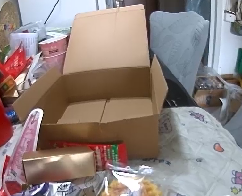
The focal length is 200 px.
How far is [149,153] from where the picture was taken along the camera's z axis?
1.051 ft

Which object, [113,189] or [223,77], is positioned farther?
[223,77]

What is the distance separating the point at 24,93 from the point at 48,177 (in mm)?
187

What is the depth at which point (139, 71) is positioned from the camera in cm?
49.8

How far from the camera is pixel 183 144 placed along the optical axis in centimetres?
34.6

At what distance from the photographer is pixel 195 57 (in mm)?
661

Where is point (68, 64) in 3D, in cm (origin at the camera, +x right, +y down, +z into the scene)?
(-14.5, -9.6, 52.8)

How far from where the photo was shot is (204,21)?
23.96 inches

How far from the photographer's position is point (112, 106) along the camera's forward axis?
0.49m

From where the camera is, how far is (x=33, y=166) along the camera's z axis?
0.23 m

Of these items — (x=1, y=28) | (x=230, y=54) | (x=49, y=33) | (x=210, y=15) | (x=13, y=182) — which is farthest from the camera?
(x=230, y=54)

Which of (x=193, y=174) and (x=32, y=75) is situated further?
(x=32, y=75)

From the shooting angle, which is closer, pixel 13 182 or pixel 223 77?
pixel 13 182

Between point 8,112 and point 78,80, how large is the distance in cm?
23.2

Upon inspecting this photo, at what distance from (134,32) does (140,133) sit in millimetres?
346

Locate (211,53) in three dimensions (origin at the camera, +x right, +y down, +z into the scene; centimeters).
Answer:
(95.5, -51.9, 194.4)

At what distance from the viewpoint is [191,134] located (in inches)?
14.45

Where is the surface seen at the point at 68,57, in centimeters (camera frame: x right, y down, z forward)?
(-14.8, -11.7, 53.8)

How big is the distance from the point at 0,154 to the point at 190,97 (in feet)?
1.66

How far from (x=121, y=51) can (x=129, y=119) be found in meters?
0.28

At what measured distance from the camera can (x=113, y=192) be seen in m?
0.24

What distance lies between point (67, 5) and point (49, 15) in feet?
0.39

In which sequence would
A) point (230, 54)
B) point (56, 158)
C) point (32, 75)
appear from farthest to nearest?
point (230, 54), point (32, 75), point (56, 158)
